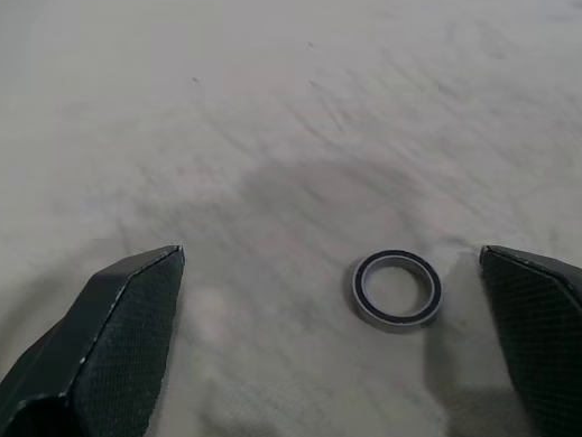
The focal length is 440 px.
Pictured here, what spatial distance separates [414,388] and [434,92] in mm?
99

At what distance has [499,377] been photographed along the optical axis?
91 mm

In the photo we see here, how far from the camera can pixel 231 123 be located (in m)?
0.143

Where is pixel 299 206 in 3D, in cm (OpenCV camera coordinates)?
(0.2, -0.3, 12.1)

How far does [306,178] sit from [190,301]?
48 mm

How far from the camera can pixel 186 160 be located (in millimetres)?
134

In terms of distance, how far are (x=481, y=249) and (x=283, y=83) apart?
0.285 feet

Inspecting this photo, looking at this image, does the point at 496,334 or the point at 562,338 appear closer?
the point at 562,338

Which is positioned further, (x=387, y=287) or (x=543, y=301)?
(x=387, y=287)

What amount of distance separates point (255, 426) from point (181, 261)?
0.043 metres

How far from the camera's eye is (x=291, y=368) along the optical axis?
0.309 ft

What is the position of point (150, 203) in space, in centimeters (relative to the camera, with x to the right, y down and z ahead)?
(-3.9, -0.4, 12.4)

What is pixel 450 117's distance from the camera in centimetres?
14.0

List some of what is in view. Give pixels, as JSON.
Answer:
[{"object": "small dark ring", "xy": [398, 289]}]

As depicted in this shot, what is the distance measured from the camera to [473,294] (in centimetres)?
10.3

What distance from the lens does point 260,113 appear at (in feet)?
0.476

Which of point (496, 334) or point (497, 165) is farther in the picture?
point (497, 165)

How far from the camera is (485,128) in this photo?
0.446ft
